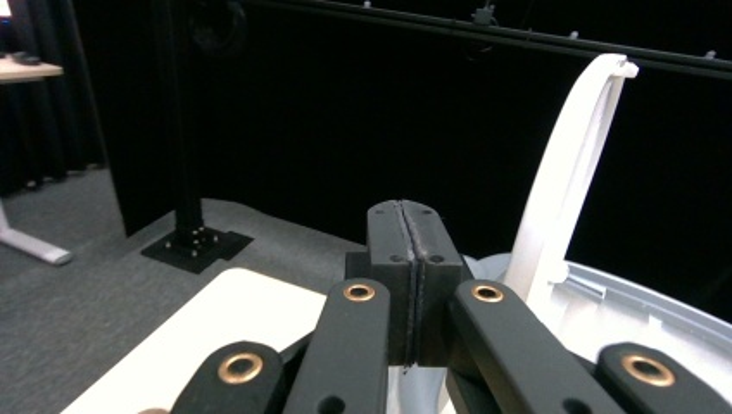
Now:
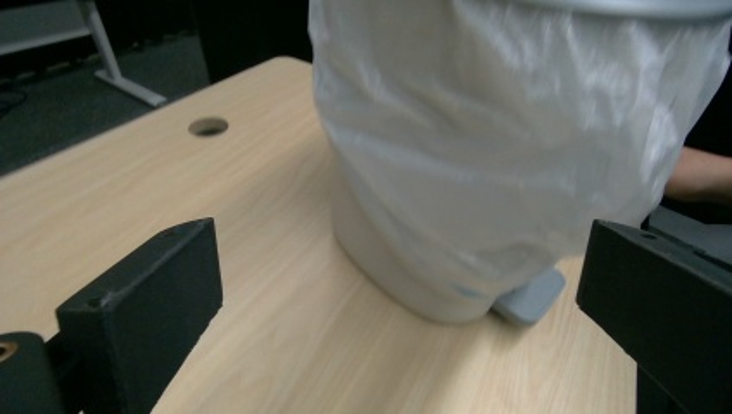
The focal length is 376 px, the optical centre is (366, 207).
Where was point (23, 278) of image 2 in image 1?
out of view
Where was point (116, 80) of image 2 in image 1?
[2, 233]
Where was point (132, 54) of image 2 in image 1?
[26, 195]
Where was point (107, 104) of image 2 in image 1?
out of view
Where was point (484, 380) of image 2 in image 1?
out of view
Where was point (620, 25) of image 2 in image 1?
out of view
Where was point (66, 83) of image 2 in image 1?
out of view
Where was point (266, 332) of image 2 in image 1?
out of view
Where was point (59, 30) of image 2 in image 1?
out of view
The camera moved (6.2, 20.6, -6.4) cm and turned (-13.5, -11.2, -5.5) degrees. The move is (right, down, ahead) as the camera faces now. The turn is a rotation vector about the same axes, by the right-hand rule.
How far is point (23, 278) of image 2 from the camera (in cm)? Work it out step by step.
Same point in image 1: out of view, so can't triangulate
Estimated depth ≈ 30.2 cm
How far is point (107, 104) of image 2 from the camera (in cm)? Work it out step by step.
Same point in image 1: out of view, so can't triangulate
Estimated depth ≈ 171.7 cm
